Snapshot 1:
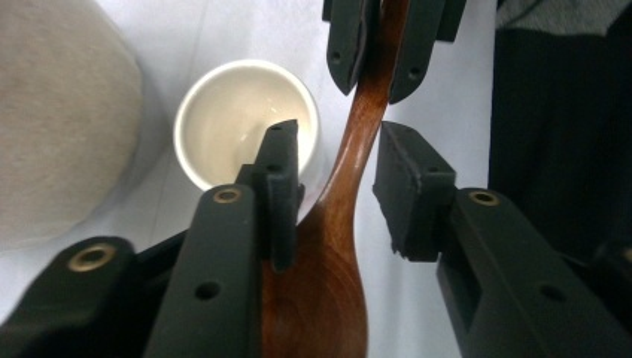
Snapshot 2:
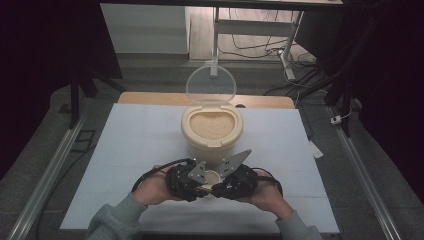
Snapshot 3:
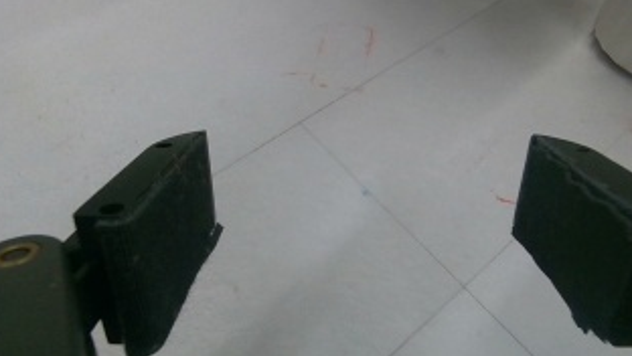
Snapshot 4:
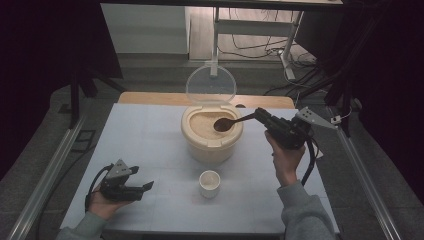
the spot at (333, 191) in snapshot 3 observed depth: 17.0 centimeters
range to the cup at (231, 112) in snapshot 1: 17.2 centimeters
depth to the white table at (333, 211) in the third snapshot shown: 16.5 centimeters
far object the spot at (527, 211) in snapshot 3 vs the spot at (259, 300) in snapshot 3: the spot at (259, 300) in snapshot 3
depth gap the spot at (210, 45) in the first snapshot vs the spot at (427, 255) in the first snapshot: 14.0 centimeters
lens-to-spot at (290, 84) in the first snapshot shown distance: 14.2 centimeters
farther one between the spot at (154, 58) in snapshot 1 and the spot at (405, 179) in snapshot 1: the spot at (154, 58) in snapshot 1
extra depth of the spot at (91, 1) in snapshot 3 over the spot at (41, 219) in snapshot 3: 6.5 centimeters
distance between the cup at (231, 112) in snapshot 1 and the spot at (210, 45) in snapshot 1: 8.4 centimeters
